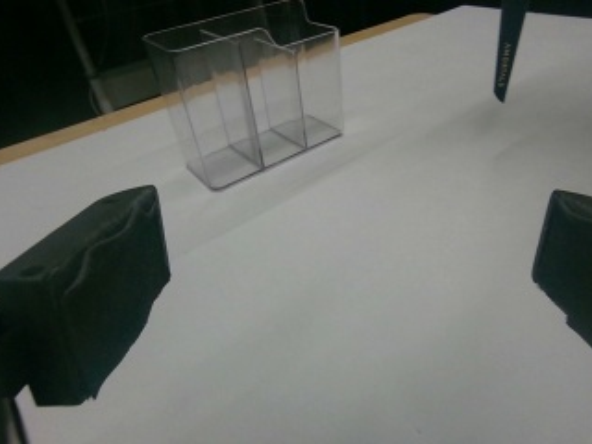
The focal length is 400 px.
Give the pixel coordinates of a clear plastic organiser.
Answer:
[248,95]

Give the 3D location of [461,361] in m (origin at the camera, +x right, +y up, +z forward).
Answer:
(0.072, -0.061, 0.170)

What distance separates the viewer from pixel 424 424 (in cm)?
15.2

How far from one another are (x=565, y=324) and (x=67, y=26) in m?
1.74

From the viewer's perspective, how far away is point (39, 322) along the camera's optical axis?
6.3 centimetres

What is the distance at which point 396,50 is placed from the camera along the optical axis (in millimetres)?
524

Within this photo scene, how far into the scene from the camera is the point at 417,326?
0.19 metres

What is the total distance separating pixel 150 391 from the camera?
18.1 centimetres

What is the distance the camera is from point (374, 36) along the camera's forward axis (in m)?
0.59

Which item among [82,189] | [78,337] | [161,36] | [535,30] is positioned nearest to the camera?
[78,337]

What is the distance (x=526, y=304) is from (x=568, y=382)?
0.04 metres

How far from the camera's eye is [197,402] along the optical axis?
6.82 inches

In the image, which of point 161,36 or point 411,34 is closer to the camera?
point 161,36

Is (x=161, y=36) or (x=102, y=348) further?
(x=161, y=36)

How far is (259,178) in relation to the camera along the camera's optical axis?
312 mm

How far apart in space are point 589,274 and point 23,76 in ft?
6.95

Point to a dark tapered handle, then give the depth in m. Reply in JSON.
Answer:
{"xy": [507, 56], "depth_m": 0.264}

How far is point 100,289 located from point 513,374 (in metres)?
0.16

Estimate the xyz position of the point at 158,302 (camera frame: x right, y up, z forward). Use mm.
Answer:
(-74, -44, 222)
